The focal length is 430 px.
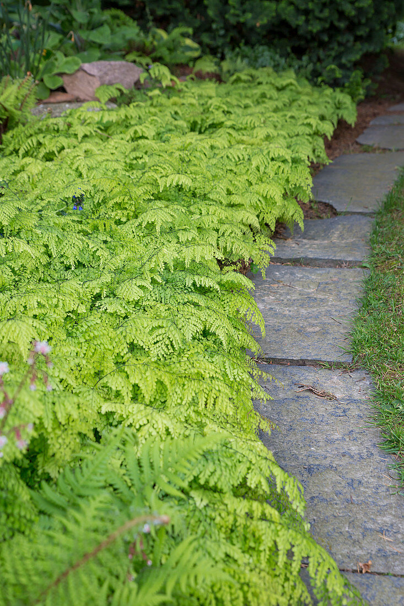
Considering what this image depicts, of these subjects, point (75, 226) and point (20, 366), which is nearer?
point (20, 366)

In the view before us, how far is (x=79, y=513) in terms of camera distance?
1386mm

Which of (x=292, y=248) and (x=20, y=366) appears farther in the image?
(x=292, y=248)

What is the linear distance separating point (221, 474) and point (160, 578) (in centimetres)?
46

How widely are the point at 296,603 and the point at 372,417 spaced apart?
1.16 m

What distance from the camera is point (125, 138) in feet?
13.8

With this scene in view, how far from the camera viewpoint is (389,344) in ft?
9.36

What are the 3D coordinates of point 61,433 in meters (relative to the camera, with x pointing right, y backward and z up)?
(-0.55, -1.68, -0.51)

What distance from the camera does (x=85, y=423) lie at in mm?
1771

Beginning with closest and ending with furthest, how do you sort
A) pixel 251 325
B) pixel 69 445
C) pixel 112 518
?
pixel 112 518
pixel 69 445
pixel 251 325

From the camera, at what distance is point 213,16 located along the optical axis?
8.74 meters

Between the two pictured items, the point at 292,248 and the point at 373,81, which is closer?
the point at 292,248

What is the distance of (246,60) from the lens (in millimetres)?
8562

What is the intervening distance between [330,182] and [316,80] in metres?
4.79

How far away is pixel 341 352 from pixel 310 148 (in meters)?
2.46

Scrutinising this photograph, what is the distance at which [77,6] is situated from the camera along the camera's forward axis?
23.0ft

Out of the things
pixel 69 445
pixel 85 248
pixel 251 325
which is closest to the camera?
pixel 69 445

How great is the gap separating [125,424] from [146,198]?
1.88m

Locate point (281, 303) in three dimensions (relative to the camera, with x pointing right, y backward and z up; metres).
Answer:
(0.63, -3.46, 0.00)

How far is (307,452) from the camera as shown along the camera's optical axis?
2.20m

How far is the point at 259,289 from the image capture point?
366cm

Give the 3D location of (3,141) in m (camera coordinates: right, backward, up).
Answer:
(-2.02, -4.39, 1.64)

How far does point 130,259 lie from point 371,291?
195cm
